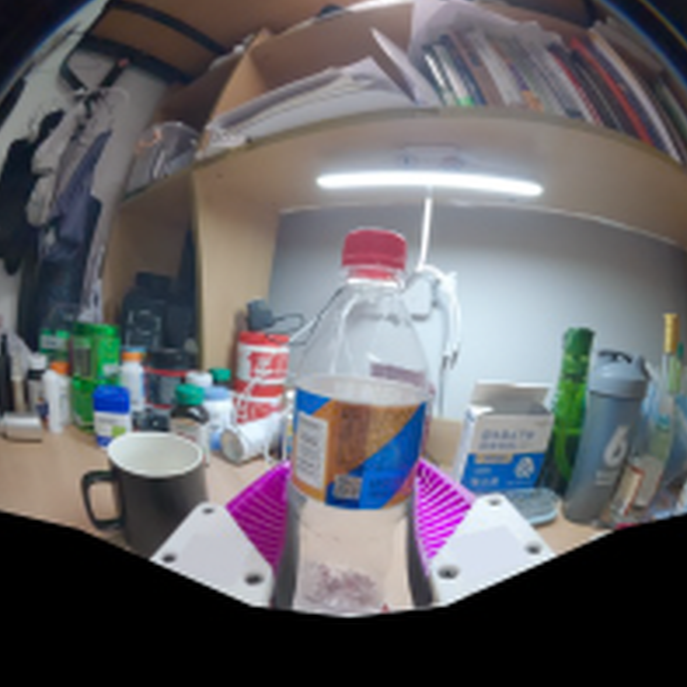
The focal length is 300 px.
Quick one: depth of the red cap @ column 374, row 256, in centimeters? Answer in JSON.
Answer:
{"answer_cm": 11.1}
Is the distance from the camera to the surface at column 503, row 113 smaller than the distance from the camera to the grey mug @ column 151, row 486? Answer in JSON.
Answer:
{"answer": false}
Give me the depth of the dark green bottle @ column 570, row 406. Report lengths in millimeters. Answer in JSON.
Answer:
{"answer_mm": 343}
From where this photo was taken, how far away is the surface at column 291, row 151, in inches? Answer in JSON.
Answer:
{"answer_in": 14.8}
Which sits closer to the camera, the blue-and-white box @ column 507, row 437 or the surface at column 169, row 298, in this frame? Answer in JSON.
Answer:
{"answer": "blue-and-white box @ column 507, row 437"}
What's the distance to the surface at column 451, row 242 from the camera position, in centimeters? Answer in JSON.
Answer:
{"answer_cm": 61.9}
